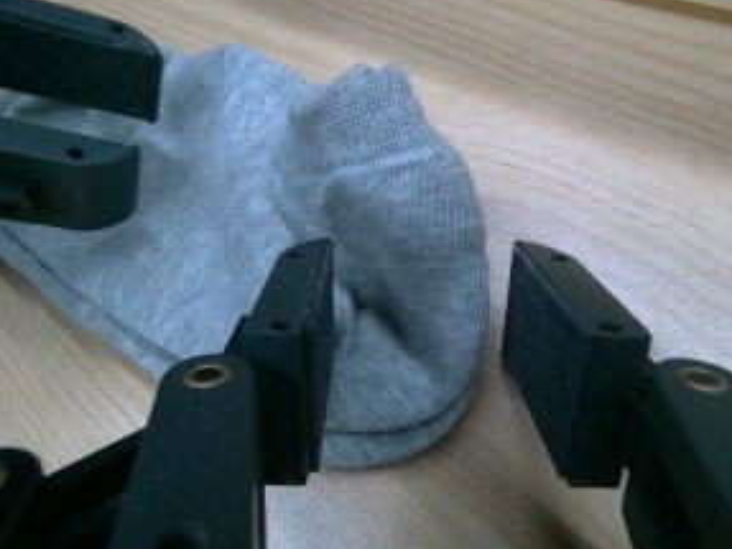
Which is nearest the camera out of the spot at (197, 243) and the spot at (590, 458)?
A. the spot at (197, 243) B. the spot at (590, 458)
B
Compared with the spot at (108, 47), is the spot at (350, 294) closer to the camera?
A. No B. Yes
B
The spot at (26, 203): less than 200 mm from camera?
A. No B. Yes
B
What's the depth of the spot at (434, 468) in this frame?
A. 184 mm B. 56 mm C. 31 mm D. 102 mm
D
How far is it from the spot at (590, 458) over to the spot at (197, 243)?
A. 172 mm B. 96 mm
B
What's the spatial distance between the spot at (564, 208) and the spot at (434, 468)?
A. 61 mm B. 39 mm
A
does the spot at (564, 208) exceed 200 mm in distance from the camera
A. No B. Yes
A
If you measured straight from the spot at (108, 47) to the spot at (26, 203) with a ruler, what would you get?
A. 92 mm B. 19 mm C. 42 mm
C
